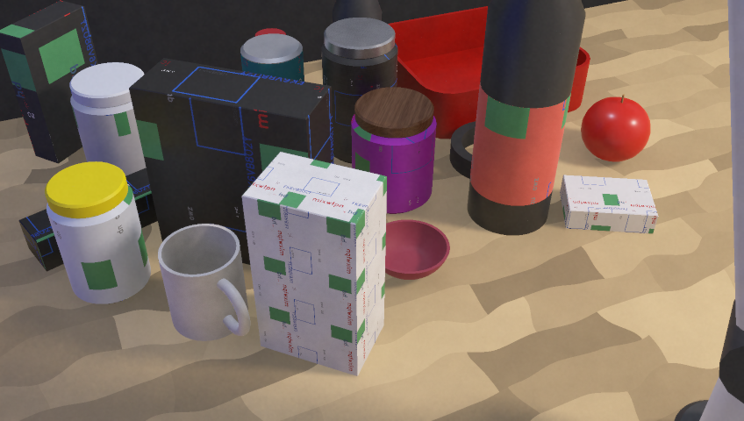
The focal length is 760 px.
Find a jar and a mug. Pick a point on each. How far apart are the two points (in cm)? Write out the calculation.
Jar: pixel (98, 231), depth ~ 66.5 cm
Mug: pixel (209, 291), depth ~ 65.2 cm
Offset in the image plane ~ 11.1 cm
Depth offset = 66.5 - 65.2 = 1.3 cm
Distance = sqrt(offset in the image plane**2 + depth offset**2) = sqrt(11.1**2 + 1.3**2) = 11.2 cm
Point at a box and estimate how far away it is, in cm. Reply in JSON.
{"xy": [222, 138], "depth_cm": 67.7}
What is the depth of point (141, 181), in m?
0.813
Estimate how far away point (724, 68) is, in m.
1.100
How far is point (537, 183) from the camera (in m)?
0.767
